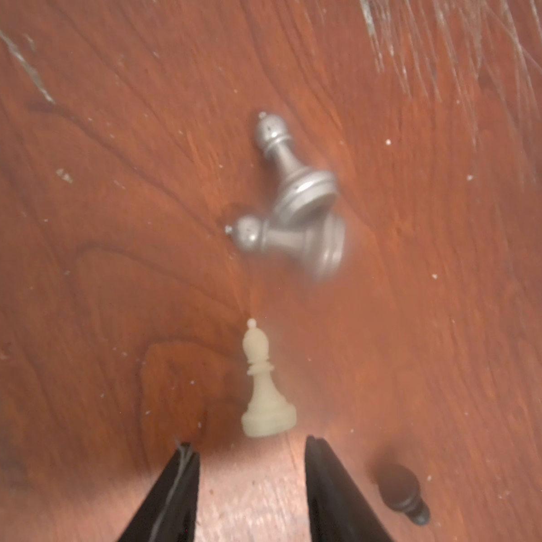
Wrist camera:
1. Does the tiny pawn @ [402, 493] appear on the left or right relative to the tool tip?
right
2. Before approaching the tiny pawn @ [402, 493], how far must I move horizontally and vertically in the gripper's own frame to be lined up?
6.2 cm right and 4.8 cm down
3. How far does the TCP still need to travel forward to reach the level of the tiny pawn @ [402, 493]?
1.4 cm
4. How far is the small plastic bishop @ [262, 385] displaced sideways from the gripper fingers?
0.2 cm right
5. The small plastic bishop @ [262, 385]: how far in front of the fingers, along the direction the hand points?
2.3 cm
